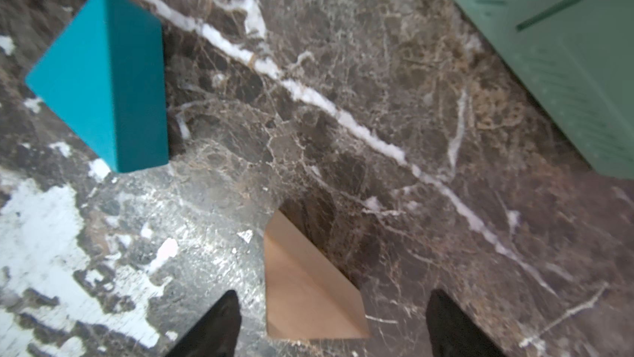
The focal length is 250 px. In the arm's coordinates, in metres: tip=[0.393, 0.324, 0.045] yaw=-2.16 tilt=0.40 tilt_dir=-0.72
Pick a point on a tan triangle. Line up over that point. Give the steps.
Tan triangle: at (307, 286)
Spot straight below the gripper: (333, 298)
Error right in the picture ≈ -0.011 m
Error up in the picture ≈ 0.006 m
Picture right, in the arm's axes = (cos(yaw), sin(yaw)) = (cos(-2.16), sin(-2.16)) = (-0.556, -0.831)
Picture up, in the arm's axes = (-sin(yaw), cos(yaw)) = (0.831, -0.556)
Move = error right × picture right + error up × picture up = -0.011 × (-0.556, -0.831) + 0.006 × (0.831, -0.556) = (0.011, 0.006) m
New position = tip + move = (0.393, 0.324) + (0.011, 0.006) = (0.404, 0.330) m
Distance to move = √(0.011² + 0.006²) = 0.013 m
Lined up before moving (within 0.02 m)? 0.013 < 0.02, so yes
